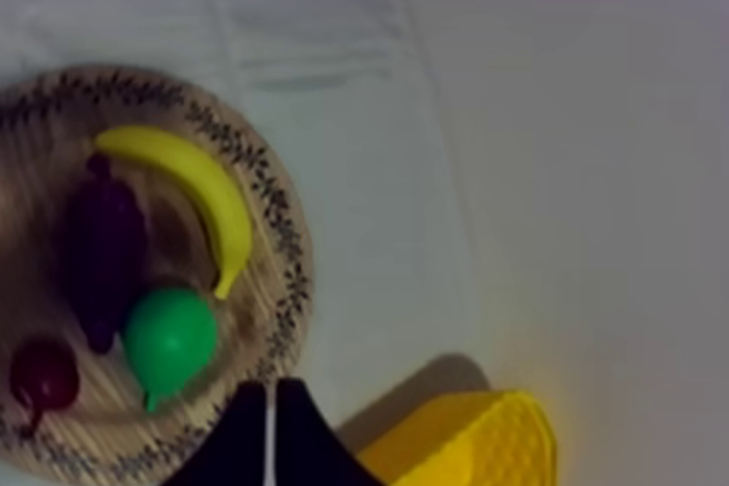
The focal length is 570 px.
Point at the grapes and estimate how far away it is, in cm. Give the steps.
Position in the image: (105, 253)
Edges: (95, 350), (109, 174)
Apparent span = sqrt((109 - 95)**2 + (350 - 174)**2) = 177 px
Physical span ~ 11.1 cm
Depth = focal length * physical span / apparent span = 570 * 11.1 / 177 = 35.7 cm
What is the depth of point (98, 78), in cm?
37.6
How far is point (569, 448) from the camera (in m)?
0.499
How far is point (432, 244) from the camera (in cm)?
52.0
